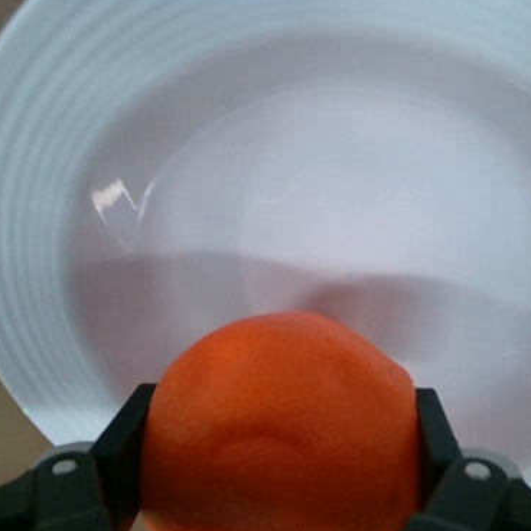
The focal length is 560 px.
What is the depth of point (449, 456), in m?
0.12
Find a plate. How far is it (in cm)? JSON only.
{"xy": [396, 103], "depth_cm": 13.9}
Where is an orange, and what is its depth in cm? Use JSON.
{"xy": [280, 453], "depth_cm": 11.3}
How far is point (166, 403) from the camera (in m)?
0.12
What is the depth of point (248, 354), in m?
0.12
